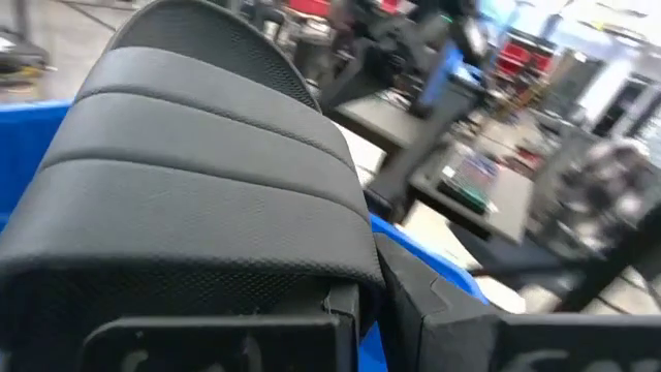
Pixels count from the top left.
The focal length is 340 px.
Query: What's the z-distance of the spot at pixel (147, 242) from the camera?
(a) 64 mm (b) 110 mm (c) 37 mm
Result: a
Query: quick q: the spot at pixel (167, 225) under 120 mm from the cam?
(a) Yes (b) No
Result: a
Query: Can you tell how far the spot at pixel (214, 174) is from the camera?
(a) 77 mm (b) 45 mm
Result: a
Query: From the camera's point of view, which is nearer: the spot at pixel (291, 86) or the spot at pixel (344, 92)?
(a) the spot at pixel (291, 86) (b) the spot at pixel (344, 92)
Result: a
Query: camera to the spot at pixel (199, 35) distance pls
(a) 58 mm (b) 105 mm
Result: b
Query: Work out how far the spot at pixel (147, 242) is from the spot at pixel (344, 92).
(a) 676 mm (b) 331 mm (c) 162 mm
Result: b
